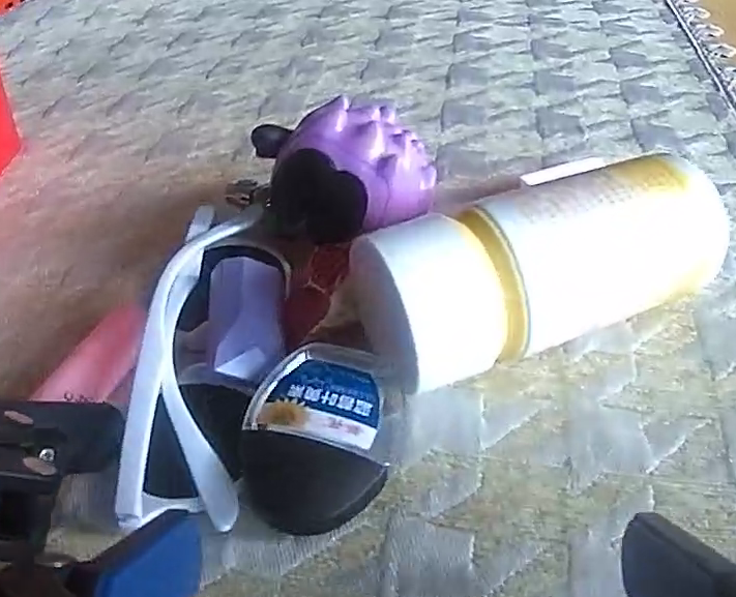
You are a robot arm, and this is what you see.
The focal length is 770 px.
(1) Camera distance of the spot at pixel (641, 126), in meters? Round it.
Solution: 0.32 meters.
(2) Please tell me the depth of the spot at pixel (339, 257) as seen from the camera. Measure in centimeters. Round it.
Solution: 22 centimeters.
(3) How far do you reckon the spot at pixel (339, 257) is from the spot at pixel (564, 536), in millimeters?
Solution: 102 millimeters.
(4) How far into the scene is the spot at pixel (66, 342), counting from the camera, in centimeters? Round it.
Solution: 24 centimeters.
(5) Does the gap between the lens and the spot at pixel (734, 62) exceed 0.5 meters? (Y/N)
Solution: N.
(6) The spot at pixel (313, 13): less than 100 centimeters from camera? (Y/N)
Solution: Y.
